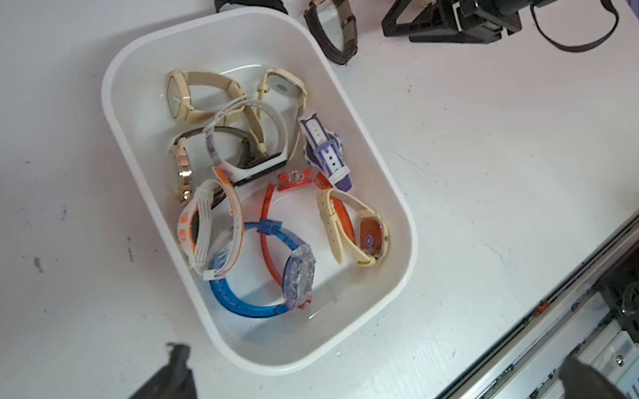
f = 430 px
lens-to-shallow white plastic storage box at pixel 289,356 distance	30.1cm
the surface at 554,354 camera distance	40.5cm
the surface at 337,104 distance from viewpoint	35.2cm
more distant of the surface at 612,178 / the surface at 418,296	the surface at 612,178
